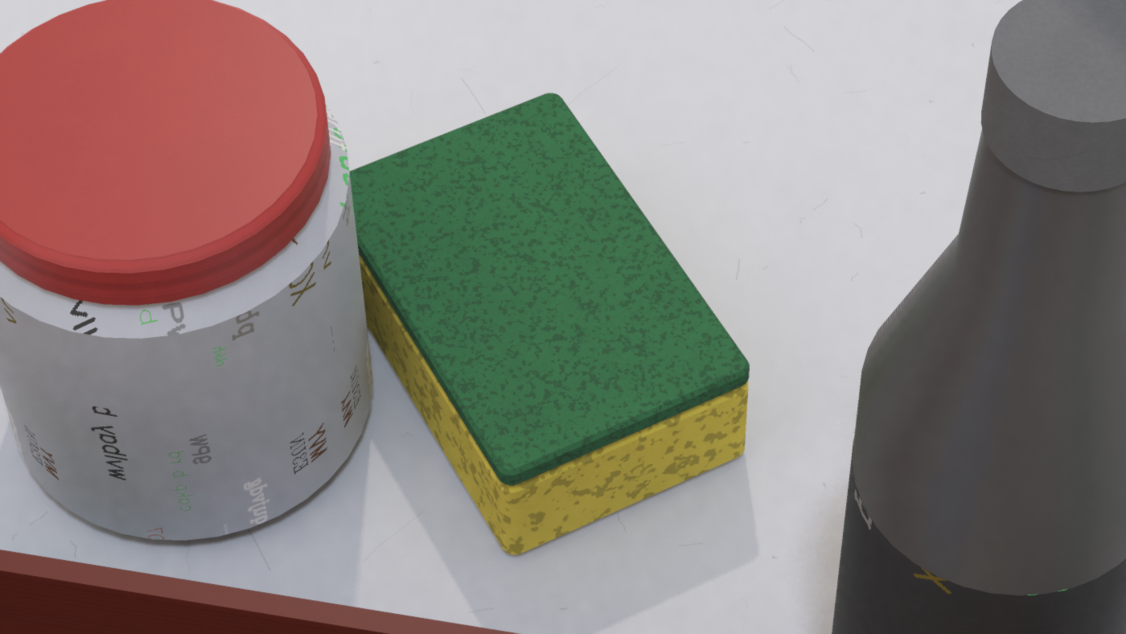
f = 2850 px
Question: Depth reading at the spot at pixel column 10, row 596?
Answer: Relative to the camera, the spot at pixel column 10, row 596 sits at a depth of 23.5 inches.

Question: For this image, determine the depth of the jar at column 176, row 269.
Answer: Along the camera's viewing axis, the jar at column 176, row 269 is 23.8 inches out.

Question: How far from the camera would you say the sponge at column 542, row 323 is?
Answer: From where the picture was taken, the sponge at column 542, row 323 is about 26.7 inches away.

